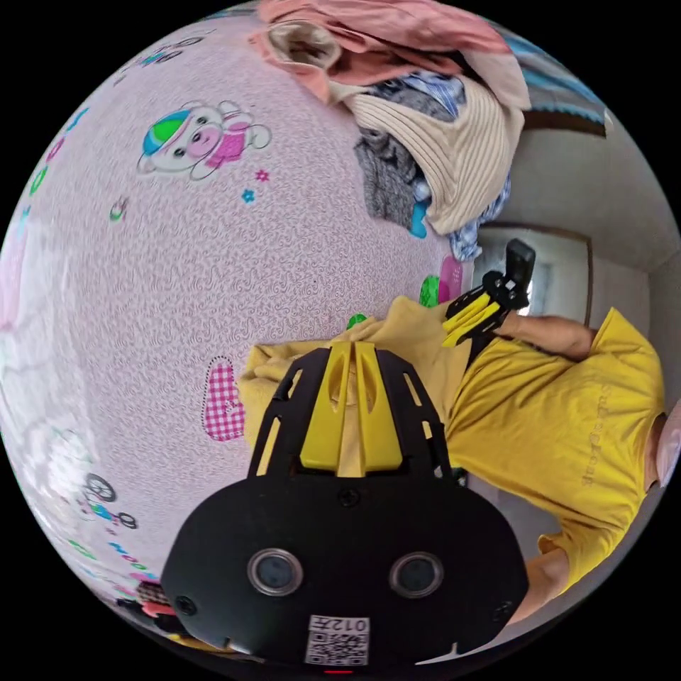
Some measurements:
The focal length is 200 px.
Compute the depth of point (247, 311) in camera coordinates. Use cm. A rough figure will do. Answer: 26 cm.
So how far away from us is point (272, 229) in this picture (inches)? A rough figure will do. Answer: 10 in.
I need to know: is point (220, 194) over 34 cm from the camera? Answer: No.
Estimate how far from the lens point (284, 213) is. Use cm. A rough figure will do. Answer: 26 cm.
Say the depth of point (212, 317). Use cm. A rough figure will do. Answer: 23 cm.
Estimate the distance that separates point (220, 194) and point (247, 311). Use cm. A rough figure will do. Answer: 18 cm.
